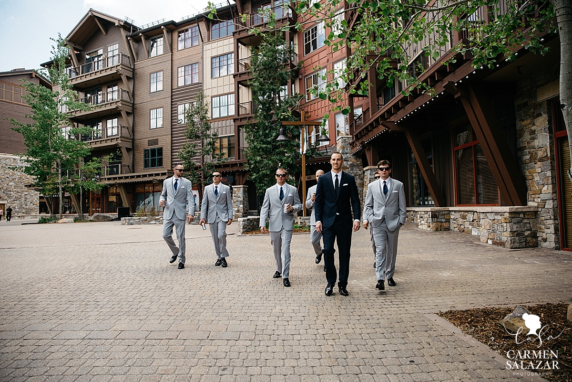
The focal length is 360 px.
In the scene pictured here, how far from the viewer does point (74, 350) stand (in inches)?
131

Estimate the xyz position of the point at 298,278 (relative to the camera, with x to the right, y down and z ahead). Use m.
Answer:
(0.22, 1.55, 6.39)

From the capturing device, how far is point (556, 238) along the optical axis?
8.60 metres

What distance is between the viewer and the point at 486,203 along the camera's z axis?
37.8 ft

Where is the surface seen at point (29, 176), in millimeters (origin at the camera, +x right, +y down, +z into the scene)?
(-31436, -1784, 44344)

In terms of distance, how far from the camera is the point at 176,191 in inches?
313

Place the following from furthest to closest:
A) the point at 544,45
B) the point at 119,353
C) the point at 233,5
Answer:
the point at 233,5 → the point at 544,45 → the point at 119,353

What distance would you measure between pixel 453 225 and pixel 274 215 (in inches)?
365

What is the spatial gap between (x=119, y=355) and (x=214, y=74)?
30709 mm

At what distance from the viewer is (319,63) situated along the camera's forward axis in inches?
974

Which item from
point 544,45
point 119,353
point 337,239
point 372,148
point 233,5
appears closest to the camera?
point 119,353

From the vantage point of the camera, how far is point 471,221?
38.9ft

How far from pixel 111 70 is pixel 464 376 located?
125 ft

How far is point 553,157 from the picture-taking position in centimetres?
871

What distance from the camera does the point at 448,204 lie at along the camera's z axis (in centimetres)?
1421

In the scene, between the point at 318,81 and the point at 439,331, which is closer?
the point at 439,331

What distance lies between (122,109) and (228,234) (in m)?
23.8

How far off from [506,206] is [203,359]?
9202 millimetres

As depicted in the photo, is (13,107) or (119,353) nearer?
(119,353)

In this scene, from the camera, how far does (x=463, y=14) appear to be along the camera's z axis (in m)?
7.24

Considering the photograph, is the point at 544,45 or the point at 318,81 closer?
the point at 544,45

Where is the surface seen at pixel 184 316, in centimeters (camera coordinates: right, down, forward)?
(-121, 149, 429)

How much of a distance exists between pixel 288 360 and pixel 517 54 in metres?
8.10
